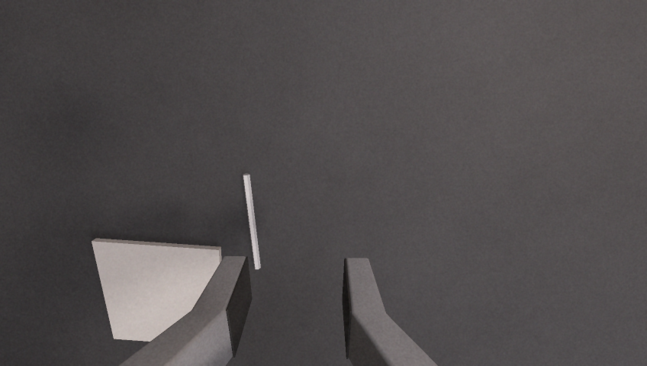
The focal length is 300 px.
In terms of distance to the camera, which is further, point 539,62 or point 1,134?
point 1,134

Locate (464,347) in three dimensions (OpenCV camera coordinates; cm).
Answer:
(12.7, 14.8, 26.7)

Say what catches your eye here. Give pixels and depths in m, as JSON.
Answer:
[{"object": "tile", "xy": [151, 283], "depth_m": 0.247}]

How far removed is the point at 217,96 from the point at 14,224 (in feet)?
0.66

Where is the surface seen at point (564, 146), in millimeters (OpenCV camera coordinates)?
(166, -25, 204)

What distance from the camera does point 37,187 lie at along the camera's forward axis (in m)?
0.23

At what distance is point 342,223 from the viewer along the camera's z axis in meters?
0.23

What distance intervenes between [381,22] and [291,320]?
0.797 feet

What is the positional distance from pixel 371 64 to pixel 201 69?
111 mm

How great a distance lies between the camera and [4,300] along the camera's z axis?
0.865 feet

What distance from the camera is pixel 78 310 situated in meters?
0.27

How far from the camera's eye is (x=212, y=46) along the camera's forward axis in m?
0.19

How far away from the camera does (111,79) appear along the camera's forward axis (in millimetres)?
198

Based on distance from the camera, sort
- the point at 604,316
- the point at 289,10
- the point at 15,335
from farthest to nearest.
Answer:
the point at 15,335 > the point at 604,316 > the point at 289,10

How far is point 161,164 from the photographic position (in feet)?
0.71

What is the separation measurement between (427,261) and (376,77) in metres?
0.15

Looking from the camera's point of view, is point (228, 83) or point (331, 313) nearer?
point (228, 83)

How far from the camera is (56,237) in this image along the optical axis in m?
0.24
